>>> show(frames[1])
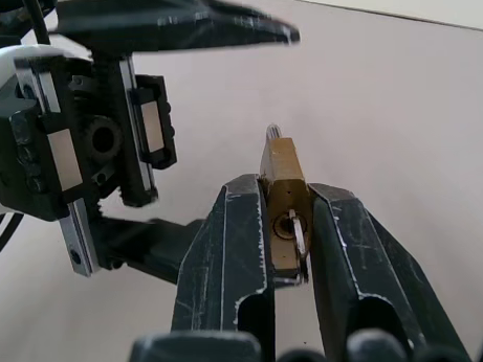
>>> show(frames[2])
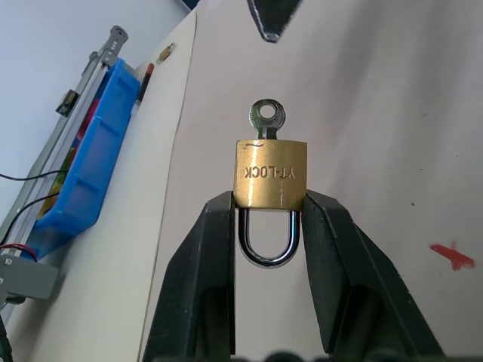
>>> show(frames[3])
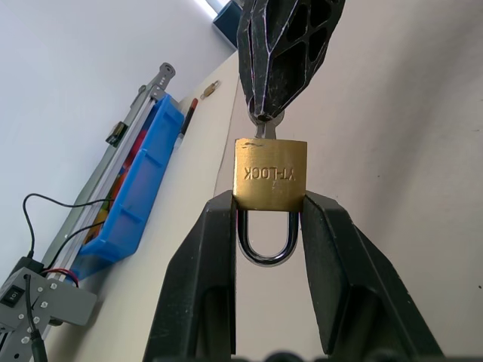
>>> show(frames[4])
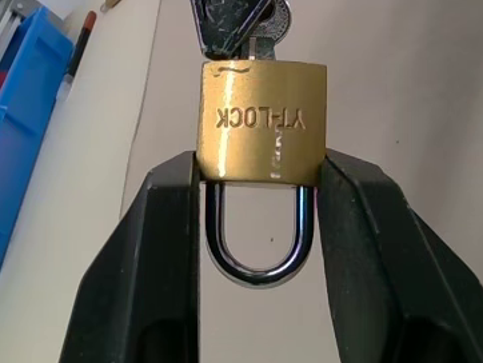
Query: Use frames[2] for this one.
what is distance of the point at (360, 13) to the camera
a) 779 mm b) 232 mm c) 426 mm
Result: b)
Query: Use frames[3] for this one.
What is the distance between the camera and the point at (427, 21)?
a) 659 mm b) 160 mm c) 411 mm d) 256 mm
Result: d)
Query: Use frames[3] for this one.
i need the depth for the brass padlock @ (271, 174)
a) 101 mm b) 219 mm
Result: a)
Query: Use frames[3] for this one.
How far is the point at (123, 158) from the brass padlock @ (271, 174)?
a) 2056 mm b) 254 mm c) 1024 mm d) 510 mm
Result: d)
